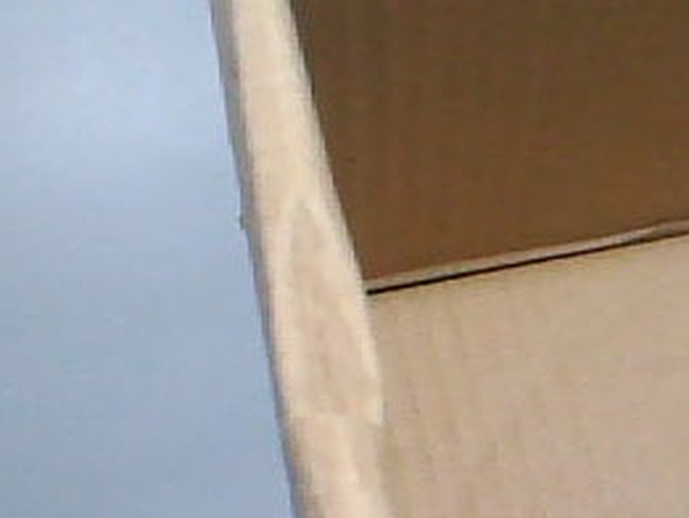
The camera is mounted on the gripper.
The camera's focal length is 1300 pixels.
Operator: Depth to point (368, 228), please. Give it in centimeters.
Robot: 33.1 cm.
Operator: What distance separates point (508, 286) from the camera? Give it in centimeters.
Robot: 34.8 cm.
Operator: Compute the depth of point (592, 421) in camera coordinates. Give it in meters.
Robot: 0.326 m.
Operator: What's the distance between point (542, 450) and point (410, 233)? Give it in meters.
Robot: 0.064 m.
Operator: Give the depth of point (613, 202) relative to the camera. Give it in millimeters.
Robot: 343 mm.
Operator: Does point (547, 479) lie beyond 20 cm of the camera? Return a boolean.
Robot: True
